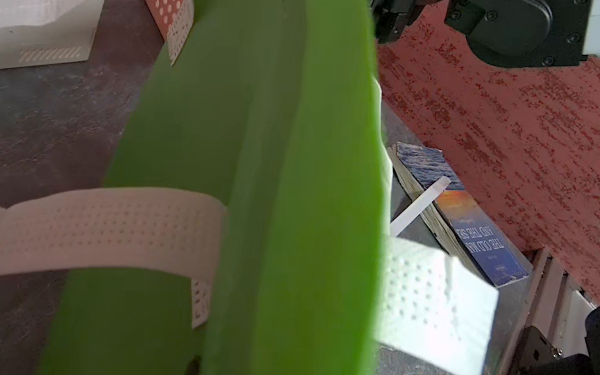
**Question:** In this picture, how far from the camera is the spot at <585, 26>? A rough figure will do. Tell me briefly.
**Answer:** The spot at <585, 26> sits about 274mm away.

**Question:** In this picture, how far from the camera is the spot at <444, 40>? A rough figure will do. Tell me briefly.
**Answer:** The spot at <444, 40> sits about 736mm away.

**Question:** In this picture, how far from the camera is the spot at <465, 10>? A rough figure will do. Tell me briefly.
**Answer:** The spot at <465, 10> sits about 275mm away.

